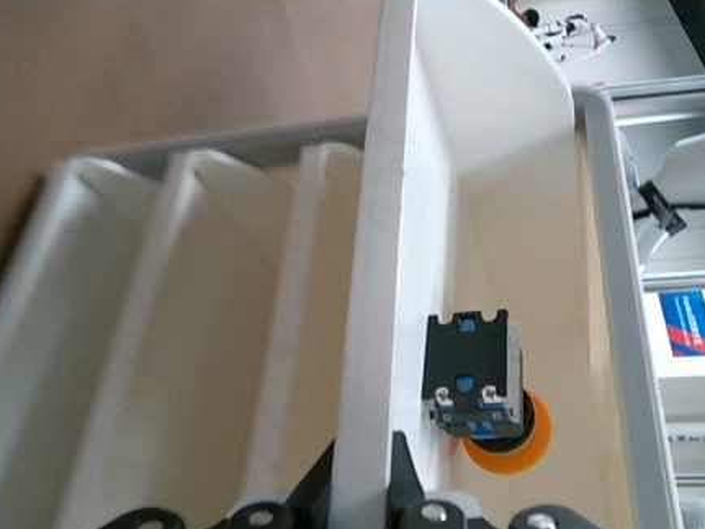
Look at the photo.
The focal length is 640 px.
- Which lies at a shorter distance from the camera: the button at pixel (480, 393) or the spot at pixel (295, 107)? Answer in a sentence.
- The button at pixel (480, 393) is the nearer one.
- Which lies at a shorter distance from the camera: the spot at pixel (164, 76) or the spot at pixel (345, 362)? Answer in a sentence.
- The spot at pixel (345, 362) is the nearer one.
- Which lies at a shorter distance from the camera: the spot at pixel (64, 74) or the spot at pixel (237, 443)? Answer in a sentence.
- The spot at pixel (237, 443) is the nearer one.
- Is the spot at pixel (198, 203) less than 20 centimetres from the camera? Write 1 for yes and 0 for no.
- 0
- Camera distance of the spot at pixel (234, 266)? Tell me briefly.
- Looks like 33.4 centimetres.
